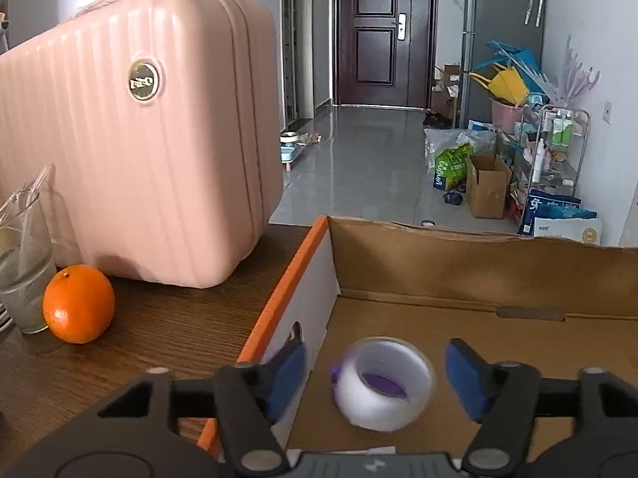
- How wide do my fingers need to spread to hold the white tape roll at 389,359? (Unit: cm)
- 5.0 centimetres
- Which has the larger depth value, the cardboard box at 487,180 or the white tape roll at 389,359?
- the cardboard box
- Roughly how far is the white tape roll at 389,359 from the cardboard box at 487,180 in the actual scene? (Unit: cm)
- 185.6 centimetres
